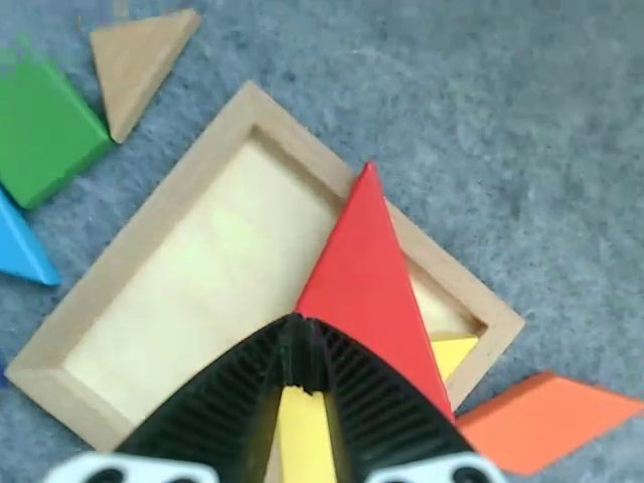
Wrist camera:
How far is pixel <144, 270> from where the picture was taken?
15.1 centimetres
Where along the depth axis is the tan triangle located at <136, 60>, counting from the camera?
14.2 centimetres
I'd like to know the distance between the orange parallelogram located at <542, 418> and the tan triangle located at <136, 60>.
17.4 centimetres
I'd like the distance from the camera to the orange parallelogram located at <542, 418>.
15.1 centimetres
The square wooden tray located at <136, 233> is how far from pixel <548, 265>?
13.9 centimetres
